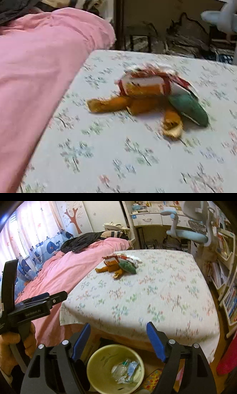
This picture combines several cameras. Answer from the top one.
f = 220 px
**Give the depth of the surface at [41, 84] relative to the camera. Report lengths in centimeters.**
36.2 cm from the camera.

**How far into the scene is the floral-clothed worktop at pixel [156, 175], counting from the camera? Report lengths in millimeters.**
The depth is 230 mm.

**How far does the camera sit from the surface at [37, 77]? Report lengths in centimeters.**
Maybe 36.7 cm.

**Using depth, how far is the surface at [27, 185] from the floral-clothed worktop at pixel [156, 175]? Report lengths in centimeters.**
Straight line: 14.3 cm.

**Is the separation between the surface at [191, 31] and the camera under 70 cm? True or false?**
False

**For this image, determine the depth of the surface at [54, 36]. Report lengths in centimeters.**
I'd estimate 56.4 cm.

